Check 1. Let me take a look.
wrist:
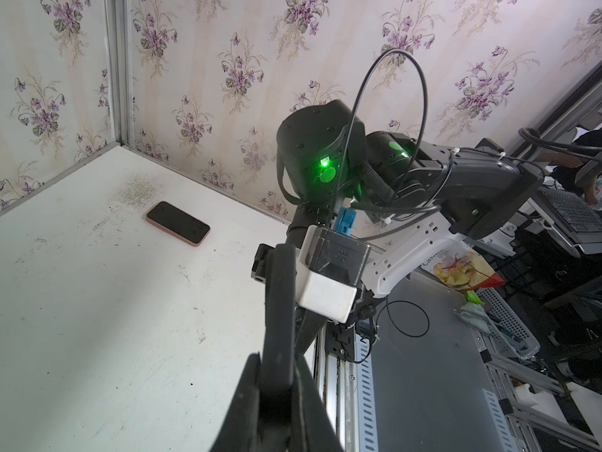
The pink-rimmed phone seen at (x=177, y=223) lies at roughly 0.619 m from the camera.
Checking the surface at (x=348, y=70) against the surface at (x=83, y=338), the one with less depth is the surface at (x=83, y=338).
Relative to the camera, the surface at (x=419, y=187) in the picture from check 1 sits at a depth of 0.264 m.
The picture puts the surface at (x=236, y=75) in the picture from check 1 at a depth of 0.656 m.
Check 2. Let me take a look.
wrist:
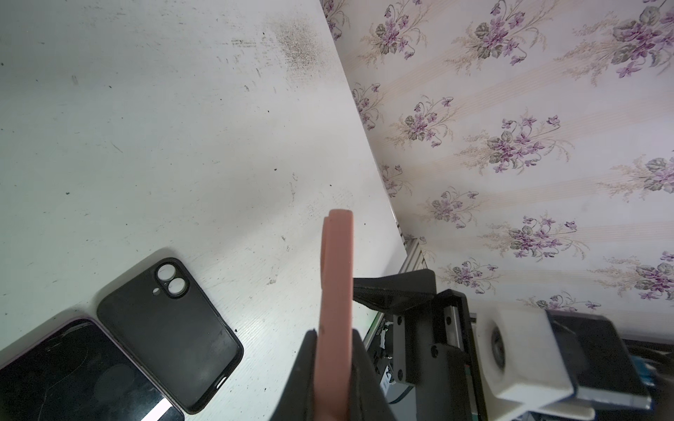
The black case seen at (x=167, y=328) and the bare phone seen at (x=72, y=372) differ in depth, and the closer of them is the bare phone.
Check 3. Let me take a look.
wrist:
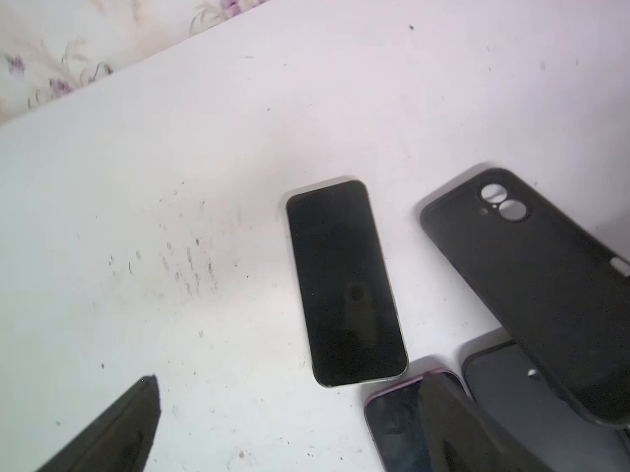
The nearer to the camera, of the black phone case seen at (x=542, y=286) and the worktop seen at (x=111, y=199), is the black phone case.
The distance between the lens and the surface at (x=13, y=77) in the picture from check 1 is 0.435 m.
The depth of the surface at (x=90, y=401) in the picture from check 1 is 0.355 m.
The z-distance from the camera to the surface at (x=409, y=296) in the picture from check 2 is 0.185 m.
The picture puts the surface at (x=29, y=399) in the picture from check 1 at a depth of 0.327 m.
